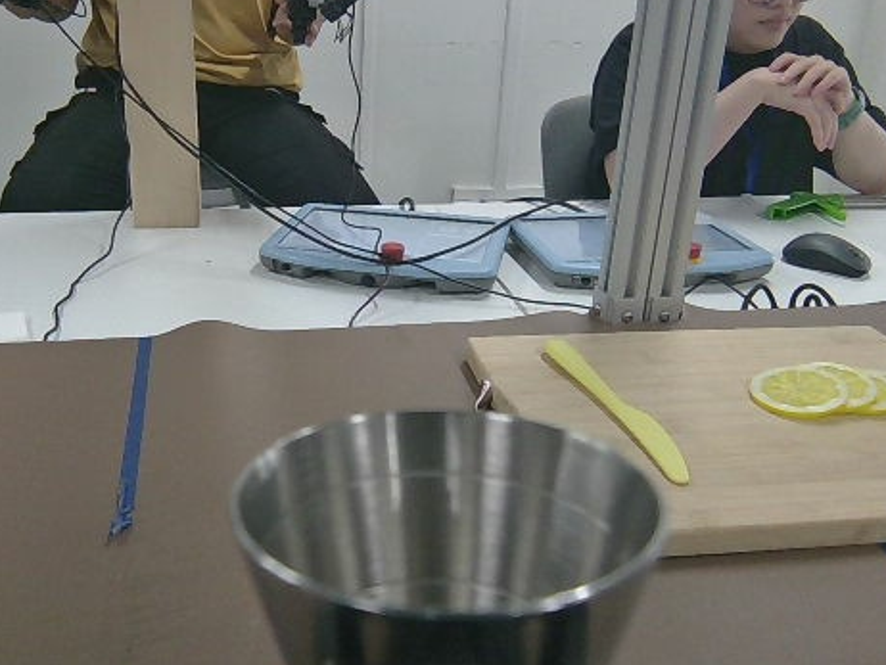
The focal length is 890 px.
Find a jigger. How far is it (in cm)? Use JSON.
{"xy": [451, 564], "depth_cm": 18.5}
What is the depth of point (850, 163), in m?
1.44
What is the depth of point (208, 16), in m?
1.61
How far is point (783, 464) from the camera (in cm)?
51.1
